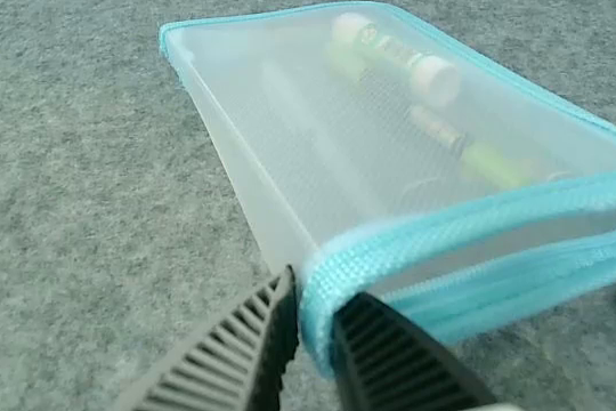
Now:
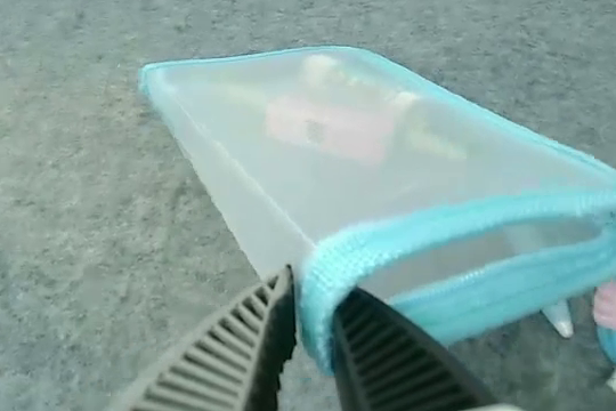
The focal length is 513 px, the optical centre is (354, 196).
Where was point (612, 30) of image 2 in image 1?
out of view
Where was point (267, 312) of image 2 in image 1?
on the gripper
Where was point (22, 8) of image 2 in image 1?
out of view
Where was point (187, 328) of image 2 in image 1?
[16, 378]
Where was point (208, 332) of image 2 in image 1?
on the gripper
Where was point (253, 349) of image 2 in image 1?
on the gripper
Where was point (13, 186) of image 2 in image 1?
out of view
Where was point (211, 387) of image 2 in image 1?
on the gripper
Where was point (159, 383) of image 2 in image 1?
on the gripper
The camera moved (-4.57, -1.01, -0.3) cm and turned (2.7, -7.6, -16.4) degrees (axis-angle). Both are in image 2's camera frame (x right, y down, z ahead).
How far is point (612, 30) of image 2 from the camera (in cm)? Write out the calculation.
In image 1: out of view, so can't triangulate
Estimated depth ~ 31.6 cm
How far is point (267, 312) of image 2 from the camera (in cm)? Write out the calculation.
In image 1: it moves with the camera, so can't triangulate
Estimated depth ~ 10.8 cm
